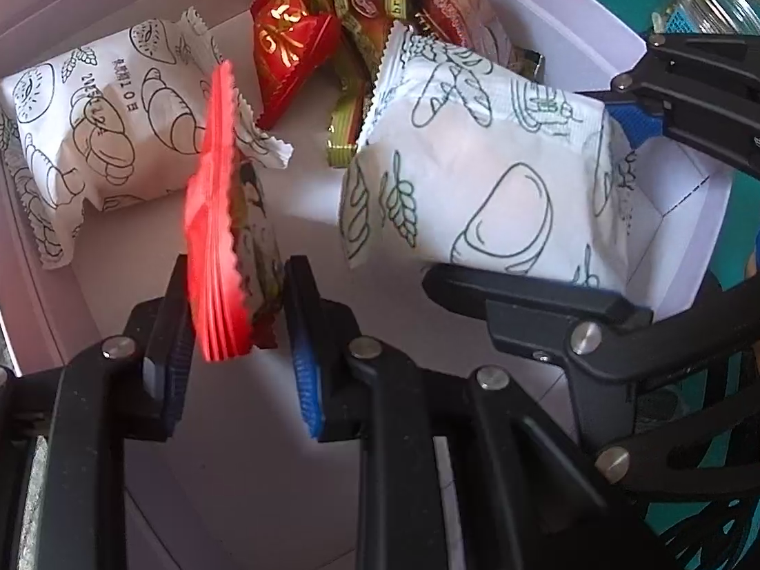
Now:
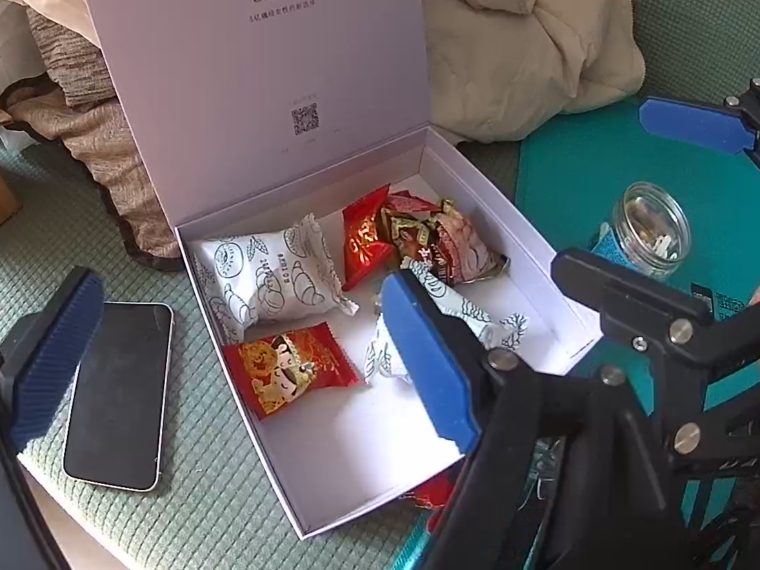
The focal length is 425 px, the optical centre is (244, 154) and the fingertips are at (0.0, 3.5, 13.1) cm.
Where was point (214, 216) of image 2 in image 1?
[16, 31]
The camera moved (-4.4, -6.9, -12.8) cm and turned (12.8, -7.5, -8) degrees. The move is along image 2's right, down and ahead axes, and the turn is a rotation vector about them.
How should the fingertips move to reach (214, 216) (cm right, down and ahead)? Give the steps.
Same point in image 1: (16, 31)
Lens distortion: too large to triangulate
Depth by eye ~ 29.7 cm
Right of the camera = (x - centre x) * depth / focal length = (214 - 244) * 29.7 / 425 = -2.1 cm
Down from the camera = (y - centre y) * depth / focal length = (216 - 154) * 29.7 / 425 = 4.3 cm
Offset = (right, down, depth) - fingertips = (-2.1, 4.3, 29.7) - (0.0, 3.5, 13.1) = (-2.1, 0.8, 16.6) cm
Between the fingers? no
